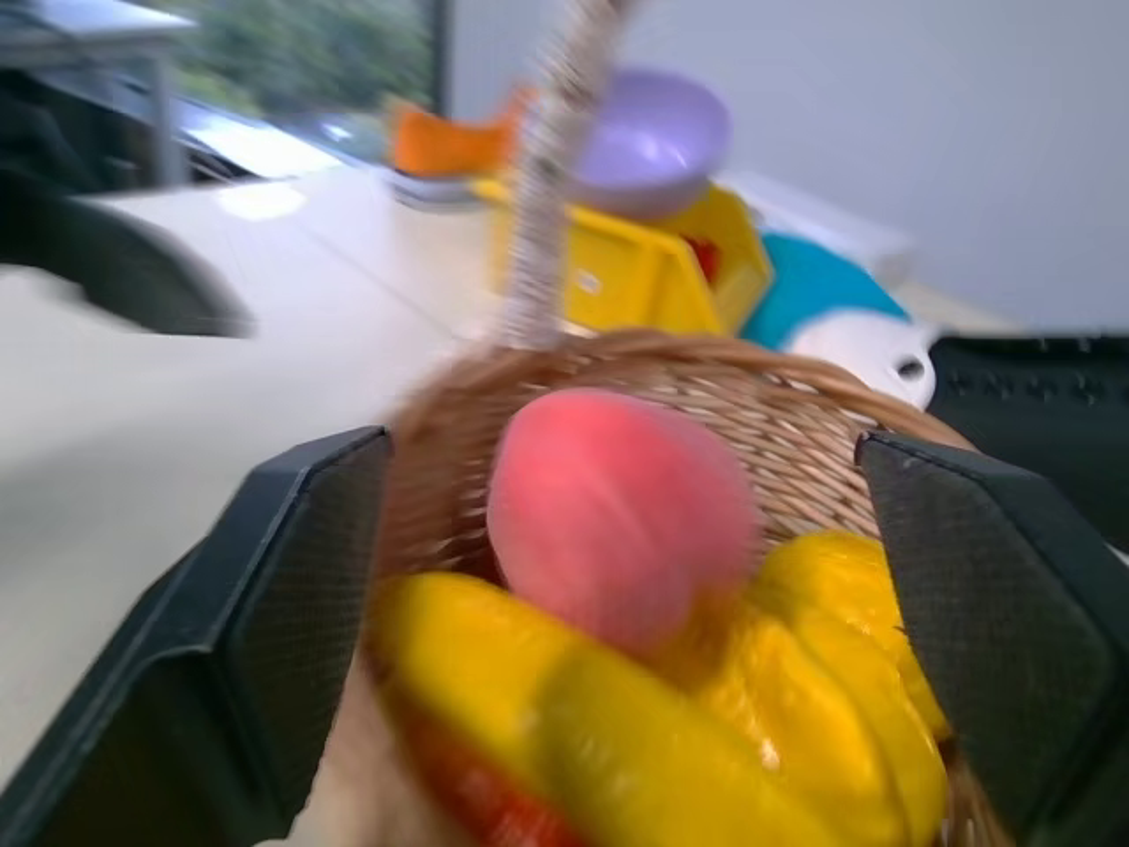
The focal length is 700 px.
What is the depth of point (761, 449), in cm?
25.9
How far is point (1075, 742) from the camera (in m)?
0.060
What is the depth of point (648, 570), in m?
0.168
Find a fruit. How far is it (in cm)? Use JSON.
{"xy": [621, 510], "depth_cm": 16.7}
